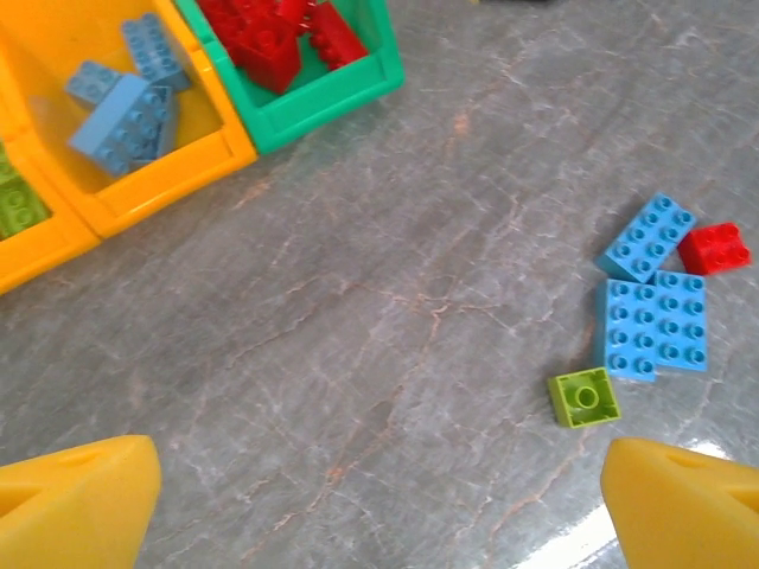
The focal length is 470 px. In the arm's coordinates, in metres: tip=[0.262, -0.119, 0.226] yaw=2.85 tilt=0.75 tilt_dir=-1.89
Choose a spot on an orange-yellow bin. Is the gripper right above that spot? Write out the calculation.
Orange-yellow bin: pixel (49, 36)
Spot straight below the gripper: (375, 436)
Error right in the picture ~ -0.243 m
Error up in the picture ~ 0.287 m
Picture right, in the arm's axes = (cos(yaw), sin(yaw)) = (cos(2.85), sin(2.85)) = (-0.958, 0.287)
Picture up, in the arm's axes = (-sin(yaw), cos(yaw)) = (-0.287, -0.958)
Move = error right * picture right + error up * picture up = -0.243 * (-0.958, 0.287) + 0.287 * (-0.287, -0.958) = (0.150, -0.345) m
Goal = tip + move = (0.262, -0.119) + (0.150, -0.345) = (0.412, -0.464) m
Length of the move = sqrt(0.150**2 + (-0.345)**2) = 0.376 m
Lined up (within 0.02 m)? 0.376 >= 0.02, so no
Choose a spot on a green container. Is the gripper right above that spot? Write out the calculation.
Green container: pixel (323, 94)
Spot straight below the gripper: (375, 436)
Error right in the picture ~ -0.035 m
Error up in the picture ~ 0.228 m
Picture right, in the arm's axes = (cos(yaw), sin(yaw)) = (cos(2.85), sin(2.85)) = (-0.958, 0.287)
Picture up, in the arm's axes = (-sin(yaw), cos(yaw)) = (-0.287, -0.958)
Move = error right * picture right + error up * picture up = -0.035 * (-0.958, 0.287) + 0.228 * (-0.287, -0.958) = (-0.032, -0.228) m
Goal = tip + move = (0.262, -0.119) + (-0.032, -0.228) = (0.230, -0.347) m
Length of the move = sqrt((-0.032)**2 + (-0.228)**2) = 0.230 m
Lined up (within 0.02 m)? 0.230 >= 0.02, so no
